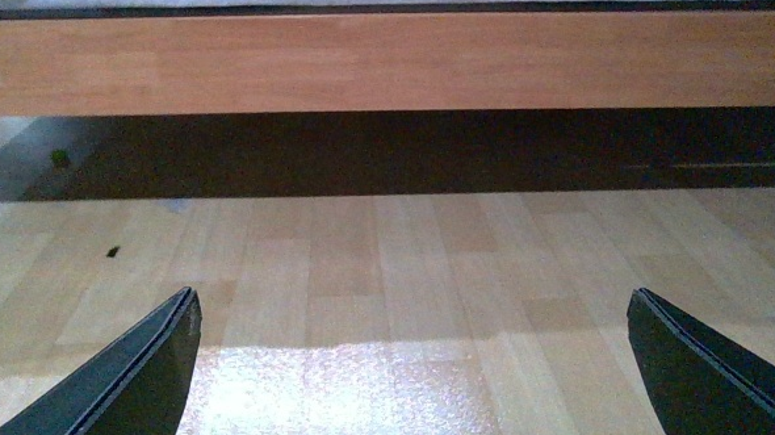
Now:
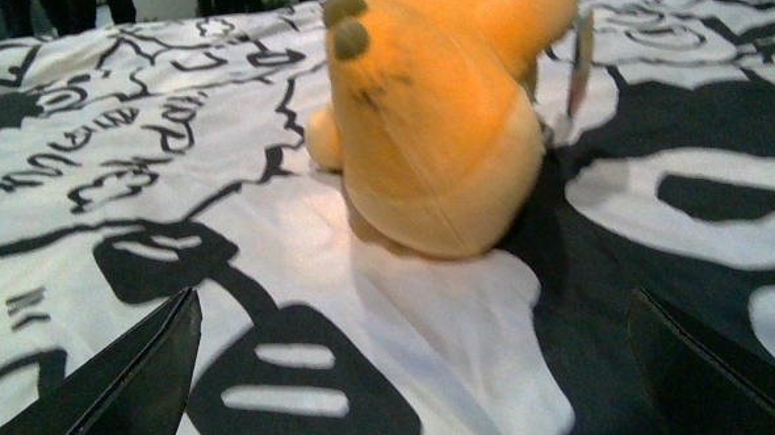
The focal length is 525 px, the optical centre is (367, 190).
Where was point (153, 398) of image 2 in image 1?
on the gripper
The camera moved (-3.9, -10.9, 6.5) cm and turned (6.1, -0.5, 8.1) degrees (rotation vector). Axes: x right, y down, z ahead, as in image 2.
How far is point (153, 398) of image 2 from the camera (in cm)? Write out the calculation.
In image 1: it moves with the camera, so can't triangulate
Estimated depth ≈ 8.2 cm
